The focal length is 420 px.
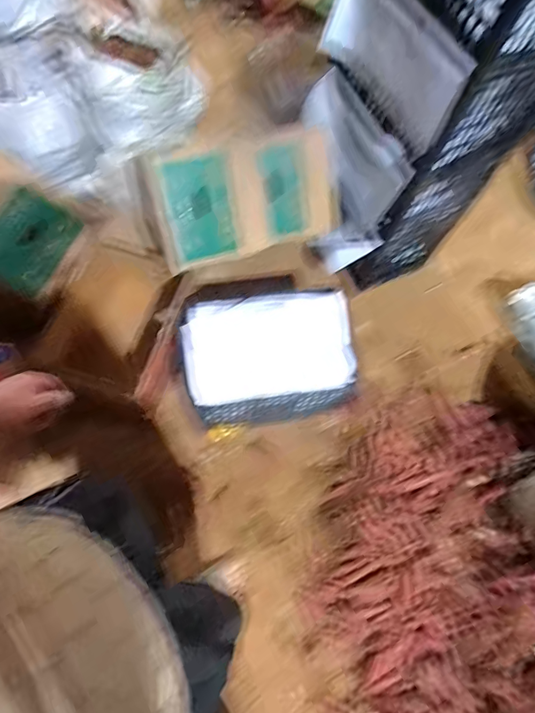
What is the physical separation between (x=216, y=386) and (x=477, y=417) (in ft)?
2.92

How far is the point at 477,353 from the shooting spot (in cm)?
149.8

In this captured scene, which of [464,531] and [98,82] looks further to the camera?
[98,82]

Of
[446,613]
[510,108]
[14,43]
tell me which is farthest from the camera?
[14,43]

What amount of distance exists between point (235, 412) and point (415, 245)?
83.2 centimetres

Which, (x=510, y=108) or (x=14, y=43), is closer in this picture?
(x=510, y=108)

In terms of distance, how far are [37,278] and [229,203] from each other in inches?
20.45

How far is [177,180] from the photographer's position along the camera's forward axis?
1.03m

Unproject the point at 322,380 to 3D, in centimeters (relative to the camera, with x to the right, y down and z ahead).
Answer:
(15.2, 6.7, 115.0)

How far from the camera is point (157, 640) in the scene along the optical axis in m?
0.35

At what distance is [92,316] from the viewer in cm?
150.3

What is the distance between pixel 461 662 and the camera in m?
1.09

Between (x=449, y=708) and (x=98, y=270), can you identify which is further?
(x=98, y=270)

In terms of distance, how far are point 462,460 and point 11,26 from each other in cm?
189.7

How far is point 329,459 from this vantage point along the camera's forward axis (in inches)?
51.91

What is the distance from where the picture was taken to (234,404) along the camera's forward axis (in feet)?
3.71

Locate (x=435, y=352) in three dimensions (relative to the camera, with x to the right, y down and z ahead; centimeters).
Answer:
(60.2, -1.4, 150.2)

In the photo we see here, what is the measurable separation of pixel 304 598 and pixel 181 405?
0.66 meters

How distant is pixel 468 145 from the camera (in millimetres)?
1041

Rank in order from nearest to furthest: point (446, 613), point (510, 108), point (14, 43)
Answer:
1. point (510, 108)
2. point (446, 613)
3. point (14, 43)

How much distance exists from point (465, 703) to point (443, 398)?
0.82 metres

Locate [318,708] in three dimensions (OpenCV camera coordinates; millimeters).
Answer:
(134, 926, 1101)

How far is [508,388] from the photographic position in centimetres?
143.2
